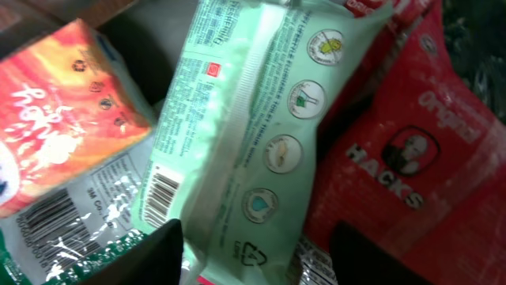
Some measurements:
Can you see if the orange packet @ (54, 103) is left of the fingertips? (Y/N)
Y

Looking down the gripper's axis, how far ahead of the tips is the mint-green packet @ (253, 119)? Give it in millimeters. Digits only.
12

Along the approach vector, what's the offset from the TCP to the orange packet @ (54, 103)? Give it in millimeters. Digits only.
23

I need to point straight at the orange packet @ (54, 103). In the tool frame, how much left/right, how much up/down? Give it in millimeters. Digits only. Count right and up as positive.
[-75, 43]

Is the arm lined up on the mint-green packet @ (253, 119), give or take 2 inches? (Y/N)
Y

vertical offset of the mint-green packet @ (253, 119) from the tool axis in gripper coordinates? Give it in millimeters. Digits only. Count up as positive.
41

